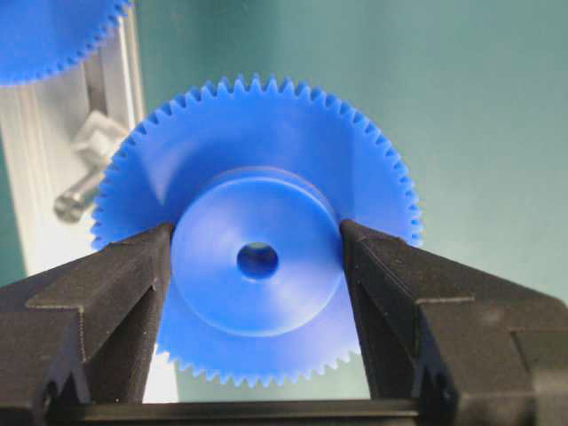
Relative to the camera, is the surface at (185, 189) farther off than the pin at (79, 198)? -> No
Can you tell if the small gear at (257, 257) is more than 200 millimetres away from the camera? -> No
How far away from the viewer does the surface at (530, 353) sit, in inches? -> About 3.2 inches.
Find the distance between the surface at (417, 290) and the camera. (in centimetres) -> Maybe 10.2 centimetres.
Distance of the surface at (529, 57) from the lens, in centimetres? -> Somewhere near 27.7 centimetres.
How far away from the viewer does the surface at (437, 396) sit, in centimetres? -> 8.1 centimetres.
